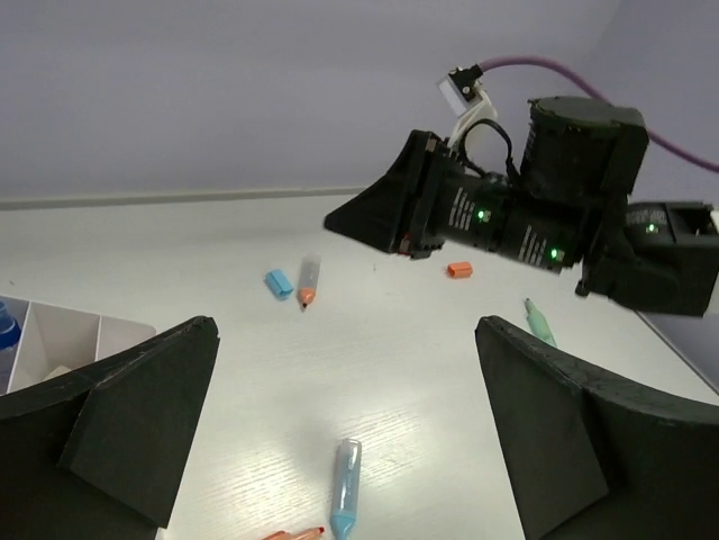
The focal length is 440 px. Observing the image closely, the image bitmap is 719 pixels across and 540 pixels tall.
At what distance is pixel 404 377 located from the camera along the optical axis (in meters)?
0.554

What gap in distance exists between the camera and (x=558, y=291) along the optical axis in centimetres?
77.2

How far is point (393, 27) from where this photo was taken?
2.178 feet

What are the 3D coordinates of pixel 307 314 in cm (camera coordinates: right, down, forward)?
(-7.4, 5.0, 58.5)

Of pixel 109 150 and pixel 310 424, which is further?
pixel 109 150

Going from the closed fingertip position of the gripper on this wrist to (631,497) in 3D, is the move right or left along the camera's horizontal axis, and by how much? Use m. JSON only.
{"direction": "right", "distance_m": 0.047}

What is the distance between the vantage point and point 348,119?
75.2 centimetres

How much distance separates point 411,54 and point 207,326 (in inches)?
27.28

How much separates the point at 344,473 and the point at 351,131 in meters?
0.558

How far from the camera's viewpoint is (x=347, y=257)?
2.249 feet

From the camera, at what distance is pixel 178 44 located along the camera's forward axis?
1.846 ft

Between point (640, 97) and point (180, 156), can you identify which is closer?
point (180, 156)

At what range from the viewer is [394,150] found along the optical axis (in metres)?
0.842

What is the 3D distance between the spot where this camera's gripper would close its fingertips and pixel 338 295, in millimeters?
475

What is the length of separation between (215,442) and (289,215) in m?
0.388

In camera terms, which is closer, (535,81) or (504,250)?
(504,250)

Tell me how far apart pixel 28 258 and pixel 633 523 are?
0.646 metres

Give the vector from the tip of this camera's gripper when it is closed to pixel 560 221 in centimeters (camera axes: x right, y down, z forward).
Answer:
(13.9, -5.4, 14.6)

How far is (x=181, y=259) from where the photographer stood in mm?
593

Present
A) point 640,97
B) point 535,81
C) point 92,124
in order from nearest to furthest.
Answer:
point 92,124
point 640,97
point 535,81

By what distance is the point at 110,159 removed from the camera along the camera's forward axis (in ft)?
2.074

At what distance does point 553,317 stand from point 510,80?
0.460 metres

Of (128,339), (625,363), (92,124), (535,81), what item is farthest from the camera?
(535,81)

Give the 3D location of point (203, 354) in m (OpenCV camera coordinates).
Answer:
(-0.051, 0.025, 0.140)

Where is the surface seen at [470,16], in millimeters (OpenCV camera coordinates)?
(173, -419, 702)

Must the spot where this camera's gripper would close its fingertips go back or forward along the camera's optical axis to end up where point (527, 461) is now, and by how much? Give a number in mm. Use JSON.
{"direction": "back", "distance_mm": 42}
